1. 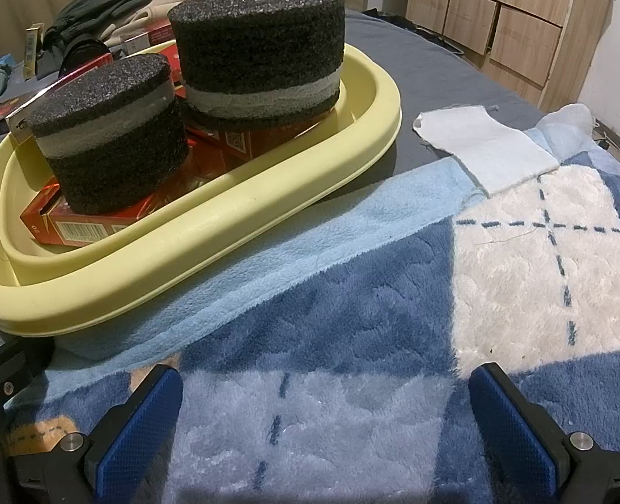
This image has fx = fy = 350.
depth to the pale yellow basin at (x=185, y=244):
103 millimeters
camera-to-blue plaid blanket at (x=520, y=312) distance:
111 millimeters
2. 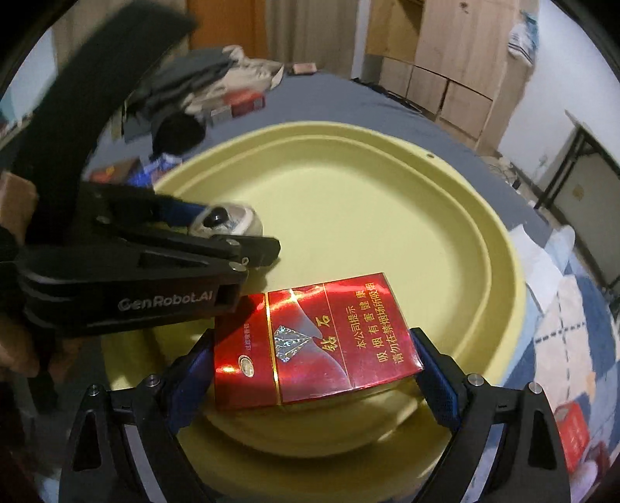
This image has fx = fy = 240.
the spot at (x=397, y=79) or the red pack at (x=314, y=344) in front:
The red pack at (x=314, y=344)
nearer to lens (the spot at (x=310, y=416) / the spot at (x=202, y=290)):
The spot at (x=202, y=290)
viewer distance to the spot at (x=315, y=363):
98 millimeters
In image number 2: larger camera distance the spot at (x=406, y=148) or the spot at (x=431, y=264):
The spot at (x=406, y=148)
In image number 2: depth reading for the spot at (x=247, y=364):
98 millimeters
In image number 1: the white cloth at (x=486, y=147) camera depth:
176 millimeters
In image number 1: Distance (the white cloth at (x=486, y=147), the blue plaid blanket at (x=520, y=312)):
107 millimeters
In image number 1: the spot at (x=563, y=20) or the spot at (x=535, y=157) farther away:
The spot at (x=563, y=20)
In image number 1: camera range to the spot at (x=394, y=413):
95 millimeters
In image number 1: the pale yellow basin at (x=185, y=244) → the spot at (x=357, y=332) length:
62 millimeters
